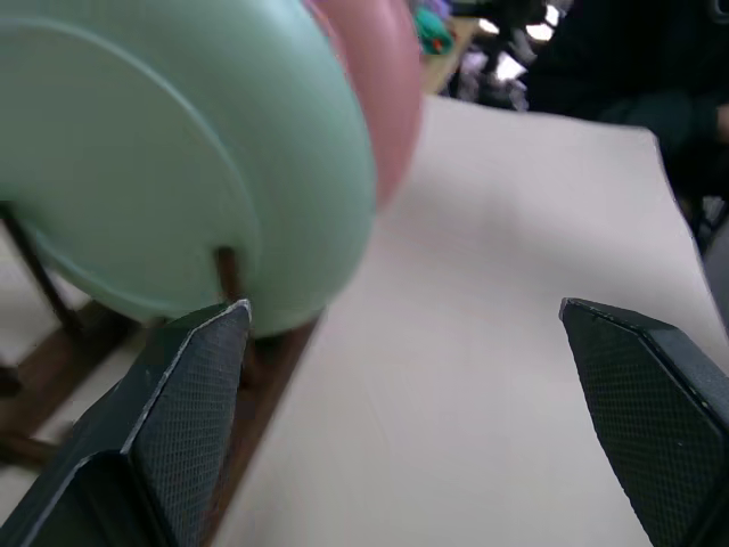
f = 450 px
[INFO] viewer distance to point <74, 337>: 0.227 m.
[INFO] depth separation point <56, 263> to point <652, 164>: 0.257 m.
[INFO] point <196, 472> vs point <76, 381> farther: Point <76, 381>.
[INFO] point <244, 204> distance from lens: 0.149 m.
